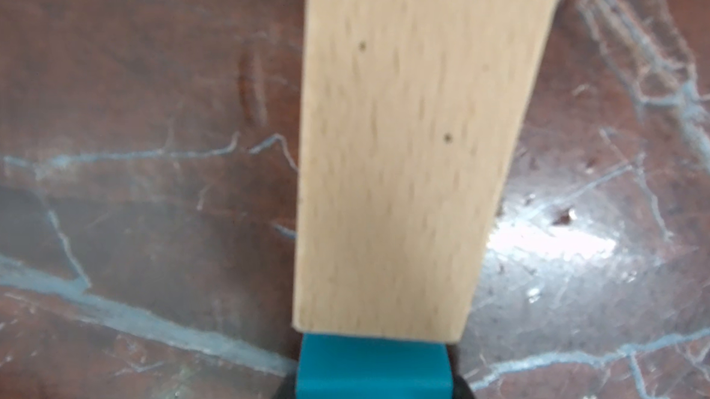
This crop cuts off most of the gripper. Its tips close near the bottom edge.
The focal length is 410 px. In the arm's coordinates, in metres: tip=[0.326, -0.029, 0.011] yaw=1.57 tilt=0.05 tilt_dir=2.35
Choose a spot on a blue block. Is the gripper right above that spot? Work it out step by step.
Blue block: at (371, 365)
Spot straight below the gripper: (374, 397)
Gap right in the image ≈ 0.000 m
Gap up in the image ≈ 0.020 m
Image right, in the arm's axes = (cos(yaw), sin(yaw)) = (cos(1.57), sin(1.57)) = (0.001, 1.000)
Image up, in the arm's axes = (-sin(yaw), cos(yaw)) = (-1.000, 0.001)
Move = gap right · image right + gap up · image up = 0.000 · (0.001, 1.000) + 0.020 · (-1.000, 0.001) = (-0.020, 0.000) m
Goal = tip + move = (0.326, -0.029) + (-0.020, 0.000) = (0.306, -0.029) m
Distance to move = √((-0.020)² + 0.000²) = 0.02000 m
Lined up (within 0.02 m)? 0.02000 ≥ 0.02, so no
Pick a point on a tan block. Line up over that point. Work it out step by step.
Tan block: at (416, 122)
Spot straight below the gripper: (374, 397)
Gap right in the image ≈ 0.006 m
Gap up in the image ≈ 0.069 m
Image right, in the arm's axes = (cos(yaw), sin(yaw)) = (cos(1.57), sin(1.57)) = (0.001, 1.000)
Image up, in the arm's axes = (-sin(yaw), cos(yaw)) = (-1.000, 0.001)
Move = gap right · image right + gap up · image up = 0.006 · (0.001, 1.000) + 0.069 · (-1.000, 0.001) = (-0.069, 0.006) m
Goal = tip + move = (0.326, -0.029) + (-0.069, 0.006) = (0.257, -0.023) m
Distance to move = √((-0.069)² + 0.006²) = 0.069 m
Lined up already (within 0.02 m)? 0.069 ≥ 0.02, so no
